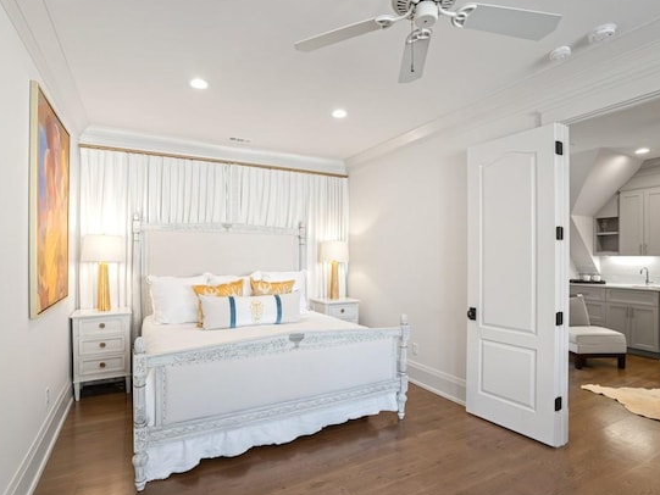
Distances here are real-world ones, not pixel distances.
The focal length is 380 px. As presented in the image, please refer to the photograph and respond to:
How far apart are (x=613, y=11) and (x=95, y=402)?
15.7 ft

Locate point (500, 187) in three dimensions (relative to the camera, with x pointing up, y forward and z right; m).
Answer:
(0.49, 3.12, 1.39)

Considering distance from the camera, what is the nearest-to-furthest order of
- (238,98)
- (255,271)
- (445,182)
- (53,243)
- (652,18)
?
1. (652,18)
2. (53,243)
3. (238,98)
4. (445,182)
5. (255,271)

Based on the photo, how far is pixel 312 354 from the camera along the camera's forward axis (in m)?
2.79

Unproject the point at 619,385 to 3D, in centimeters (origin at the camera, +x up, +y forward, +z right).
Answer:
(-149, 412, 311)

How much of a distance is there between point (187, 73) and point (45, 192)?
1281mm

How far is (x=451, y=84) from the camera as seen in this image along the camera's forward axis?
2.99 m

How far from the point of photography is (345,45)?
95.6 inches

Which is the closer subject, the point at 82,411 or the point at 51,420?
the point at 51,420

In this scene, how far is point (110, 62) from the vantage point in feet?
8.53

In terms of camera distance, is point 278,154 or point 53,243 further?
point 278,154

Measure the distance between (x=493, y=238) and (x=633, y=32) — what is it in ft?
5.09

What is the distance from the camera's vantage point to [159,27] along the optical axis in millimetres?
2210

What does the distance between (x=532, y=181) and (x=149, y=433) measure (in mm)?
3165

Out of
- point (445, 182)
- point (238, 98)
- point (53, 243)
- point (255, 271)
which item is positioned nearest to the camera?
point (53, 243)

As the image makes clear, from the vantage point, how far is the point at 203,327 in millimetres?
3416

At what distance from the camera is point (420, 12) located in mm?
1541

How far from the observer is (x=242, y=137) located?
13.9 feet

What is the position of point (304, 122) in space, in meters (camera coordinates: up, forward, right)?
(1.26, 3.81, -0.26)

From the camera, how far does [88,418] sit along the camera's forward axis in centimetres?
308

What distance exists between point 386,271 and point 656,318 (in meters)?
3.80

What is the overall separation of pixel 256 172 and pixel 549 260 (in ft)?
11.3

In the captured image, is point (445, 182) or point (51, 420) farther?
point (445, 182)
